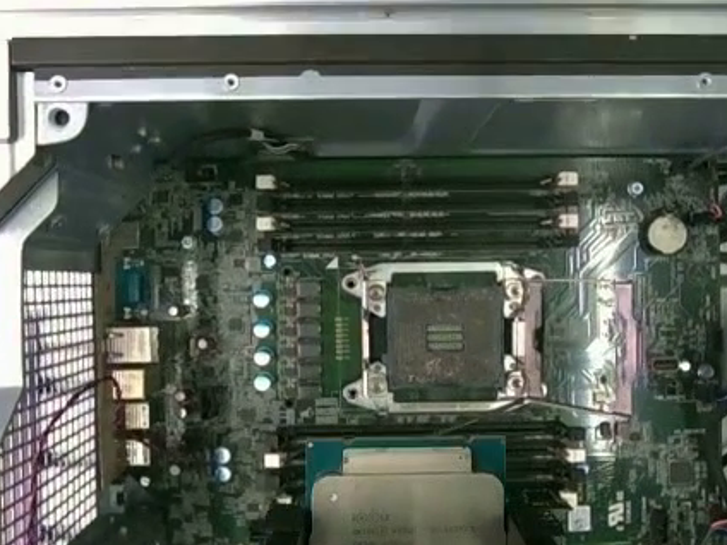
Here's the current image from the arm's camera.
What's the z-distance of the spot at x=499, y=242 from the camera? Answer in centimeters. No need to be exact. 35 cm
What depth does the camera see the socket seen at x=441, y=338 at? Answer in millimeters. 344 mm
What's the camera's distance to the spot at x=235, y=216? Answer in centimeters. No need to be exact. 35 cm
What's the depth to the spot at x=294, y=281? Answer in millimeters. 346 mm
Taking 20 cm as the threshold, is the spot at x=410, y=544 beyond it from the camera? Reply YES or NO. NO
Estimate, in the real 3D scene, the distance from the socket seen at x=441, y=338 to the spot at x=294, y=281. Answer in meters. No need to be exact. 0.08 m
